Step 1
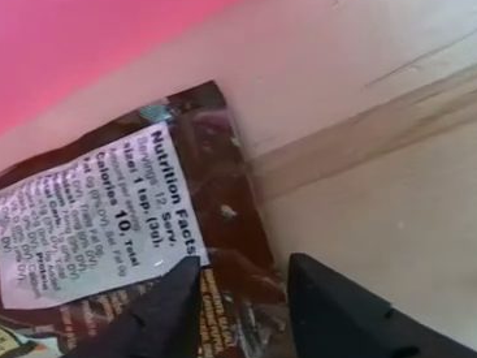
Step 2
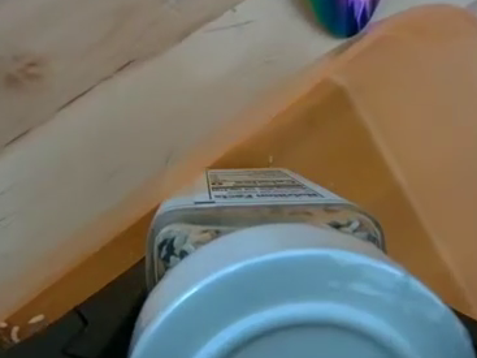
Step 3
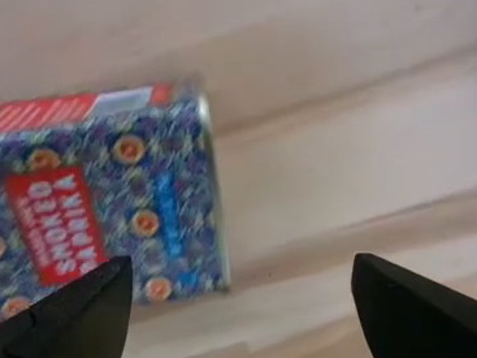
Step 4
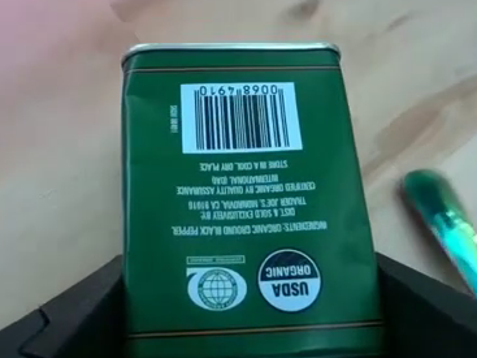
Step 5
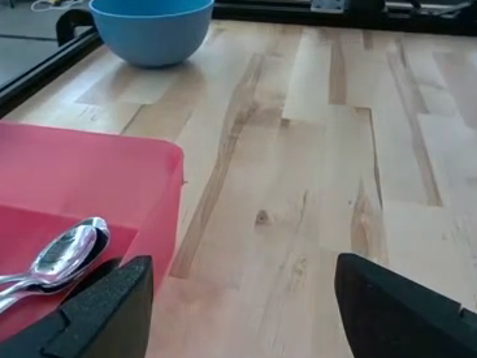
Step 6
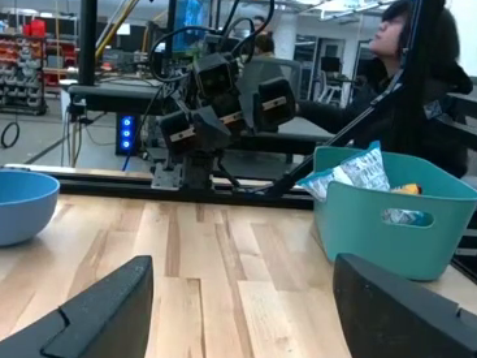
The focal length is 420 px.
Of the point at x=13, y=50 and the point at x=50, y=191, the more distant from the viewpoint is the point at x=13, y=50.
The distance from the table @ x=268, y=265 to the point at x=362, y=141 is 13.4 inches.
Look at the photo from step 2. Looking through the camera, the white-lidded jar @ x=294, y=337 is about 2.0 inches away.
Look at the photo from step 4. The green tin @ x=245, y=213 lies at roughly 3.5 inches from the camera.
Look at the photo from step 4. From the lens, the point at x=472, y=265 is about 5.5 inches away.
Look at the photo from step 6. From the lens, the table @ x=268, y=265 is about 21.8 inches away.
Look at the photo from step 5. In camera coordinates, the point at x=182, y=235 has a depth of 11.1 inches.
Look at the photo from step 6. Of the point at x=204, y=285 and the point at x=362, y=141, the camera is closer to the point at x=204, y=285.
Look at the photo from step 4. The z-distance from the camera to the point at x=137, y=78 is 3.9 inches.
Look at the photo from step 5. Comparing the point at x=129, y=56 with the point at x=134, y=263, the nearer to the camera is the point at x=134, y=263.
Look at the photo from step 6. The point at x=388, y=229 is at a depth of 20.7 inches.
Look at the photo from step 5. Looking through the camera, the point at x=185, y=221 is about 11.5 inches away.
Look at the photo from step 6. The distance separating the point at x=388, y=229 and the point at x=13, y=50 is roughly 192.5 inches.
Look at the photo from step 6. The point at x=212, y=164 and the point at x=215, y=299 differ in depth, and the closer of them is the point at x=215, y=299.
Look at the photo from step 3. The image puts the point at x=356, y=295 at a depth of 4.2 inches.
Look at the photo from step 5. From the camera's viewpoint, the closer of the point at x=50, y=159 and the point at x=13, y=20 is the point at x=50, y=159.
